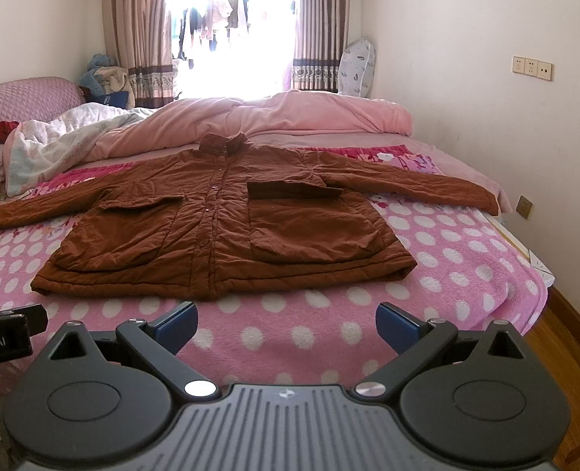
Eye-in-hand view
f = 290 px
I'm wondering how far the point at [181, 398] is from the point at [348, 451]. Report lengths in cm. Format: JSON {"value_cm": 3.8}
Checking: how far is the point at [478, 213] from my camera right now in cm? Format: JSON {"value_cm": 49.7}
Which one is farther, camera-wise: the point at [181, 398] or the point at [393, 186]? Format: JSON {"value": "point at [393, 186]"}
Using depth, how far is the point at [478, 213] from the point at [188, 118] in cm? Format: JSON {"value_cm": 96.9}
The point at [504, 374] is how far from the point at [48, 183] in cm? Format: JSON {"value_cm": 104.5}
